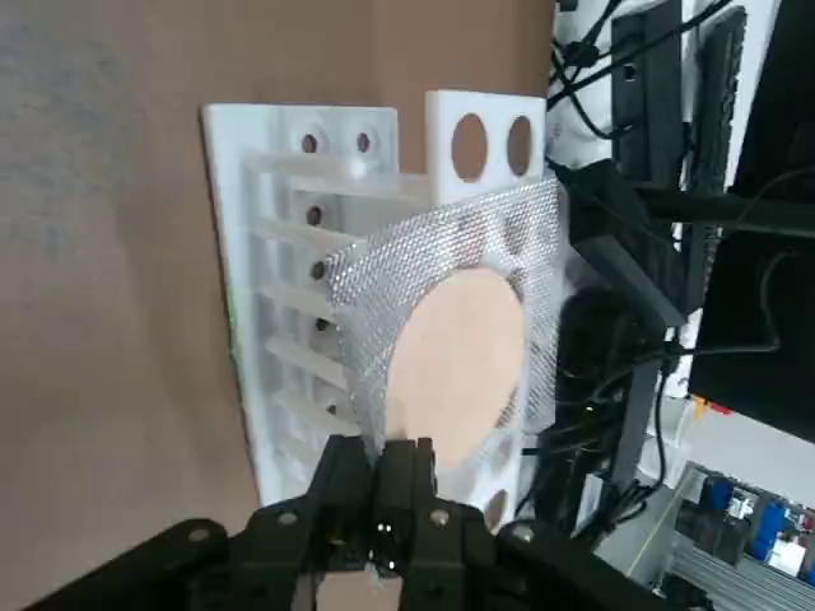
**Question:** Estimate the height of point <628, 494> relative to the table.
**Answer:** Around 4 centimetres.

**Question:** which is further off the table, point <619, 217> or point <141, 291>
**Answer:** Point <619, 217>.

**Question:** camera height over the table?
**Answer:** Around 21 centimetres.

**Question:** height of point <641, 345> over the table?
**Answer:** Around 4 centimetres.

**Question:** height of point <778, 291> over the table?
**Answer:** Around 12 centimetres.

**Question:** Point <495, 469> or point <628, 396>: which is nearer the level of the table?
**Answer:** Point <628, 396>.

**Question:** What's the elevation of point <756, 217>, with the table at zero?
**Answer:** Around 10 centimetres.

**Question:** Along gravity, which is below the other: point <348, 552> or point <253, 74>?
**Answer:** Point <253, 74>.

